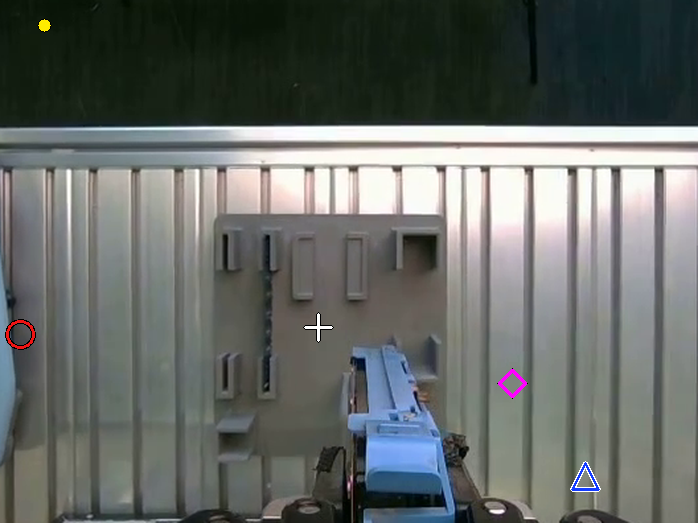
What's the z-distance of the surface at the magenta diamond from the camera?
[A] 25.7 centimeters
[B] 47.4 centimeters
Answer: [B] 47.4 centimeters
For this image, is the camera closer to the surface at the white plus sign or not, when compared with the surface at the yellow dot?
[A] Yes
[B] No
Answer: [A] Yes
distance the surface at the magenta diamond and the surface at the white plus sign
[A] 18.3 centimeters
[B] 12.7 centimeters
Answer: [A] 18.3 centimeters
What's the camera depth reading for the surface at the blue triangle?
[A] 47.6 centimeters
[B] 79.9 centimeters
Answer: [A] 47.6 centimeters
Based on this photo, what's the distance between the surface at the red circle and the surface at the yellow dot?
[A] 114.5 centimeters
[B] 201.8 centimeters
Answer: [A] 114.5 centimeters
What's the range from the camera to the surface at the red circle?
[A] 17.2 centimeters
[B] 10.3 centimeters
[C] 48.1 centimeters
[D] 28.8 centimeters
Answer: [C] 48.1 centimeters
